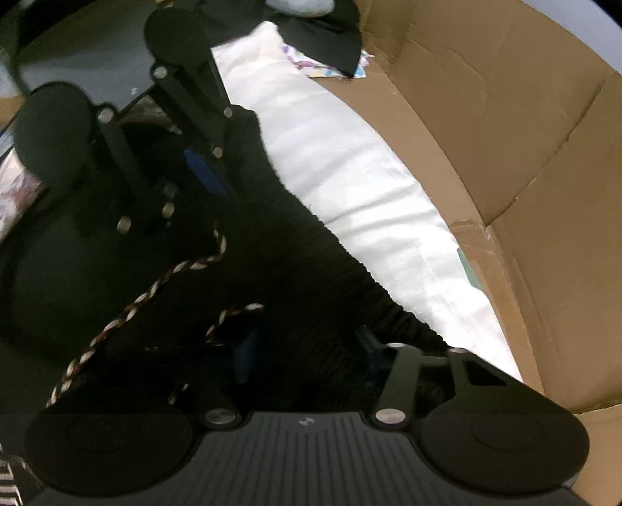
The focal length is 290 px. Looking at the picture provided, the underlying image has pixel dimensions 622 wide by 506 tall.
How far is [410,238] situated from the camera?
0.698ft

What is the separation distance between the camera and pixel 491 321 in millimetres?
198

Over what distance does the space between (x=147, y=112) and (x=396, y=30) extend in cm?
38.6

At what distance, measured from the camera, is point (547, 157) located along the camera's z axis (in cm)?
16.5

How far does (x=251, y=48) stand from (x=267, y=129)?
0.139 metres

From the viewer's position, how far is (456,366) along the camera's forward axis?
7.4cm

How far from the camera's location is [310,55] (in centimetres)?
32.1

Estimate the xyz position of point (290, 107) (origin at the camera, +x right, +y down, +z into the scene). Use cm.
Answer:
(-1.9, -15.9, 26.1)

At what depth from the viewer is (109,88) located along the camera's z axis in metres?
0.110

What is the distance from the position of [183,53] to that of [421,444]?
22.2 cm

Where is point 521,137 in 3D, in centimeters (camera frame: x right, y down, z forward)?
(18.8, -11.3, 18.7)

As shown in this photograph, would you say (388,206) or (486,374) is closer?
(486,374)

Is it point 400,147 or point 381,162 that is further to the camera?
point 400,147

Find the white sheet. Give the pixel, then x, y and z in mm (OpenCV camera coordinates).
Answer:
(350, 155), at (36, -96, 239)

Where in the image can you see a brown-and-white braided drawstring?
(136,304)

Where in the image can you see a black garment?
(311, 241)

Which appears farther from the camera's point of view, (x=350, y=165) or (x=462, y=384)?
(x=350, y=165)

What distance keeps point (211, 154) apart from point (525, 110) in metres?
0.264

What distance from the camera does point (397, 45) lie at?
32.5cm

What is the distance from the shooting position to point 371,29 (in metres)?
0.368
